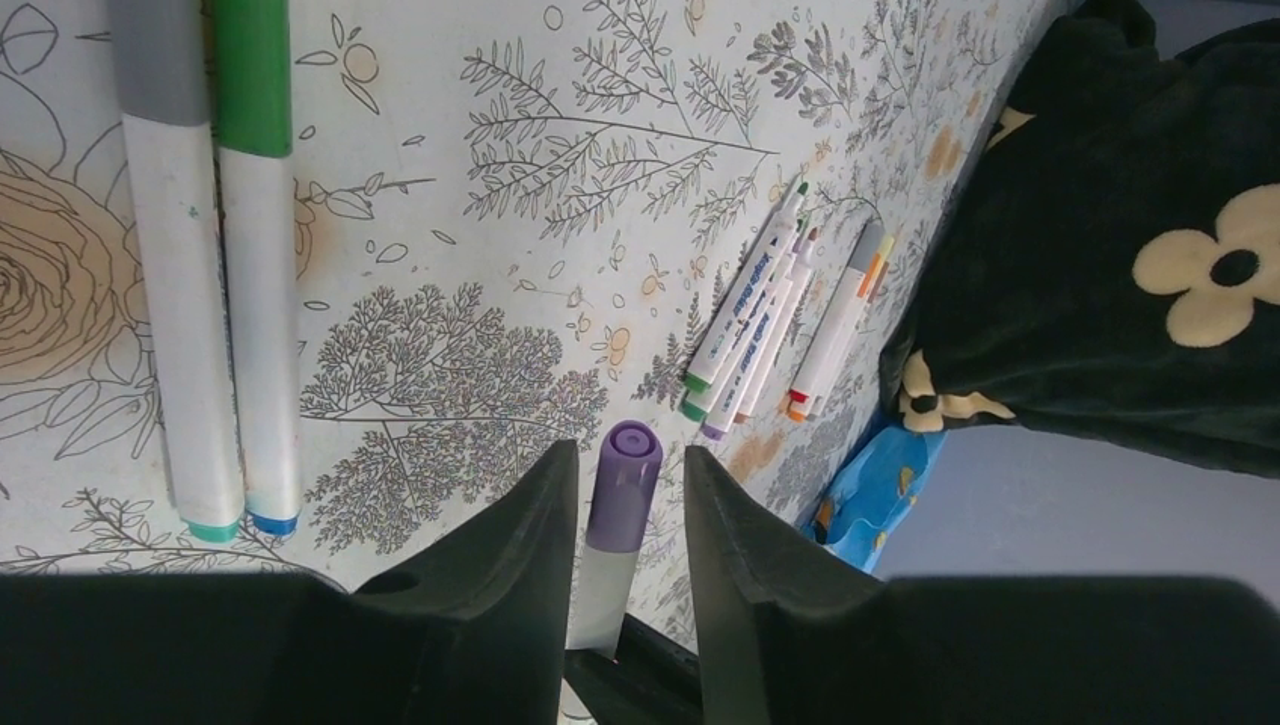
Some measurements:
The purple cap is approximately 1.2 cm in width.
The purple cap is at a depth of 13.3 cm.
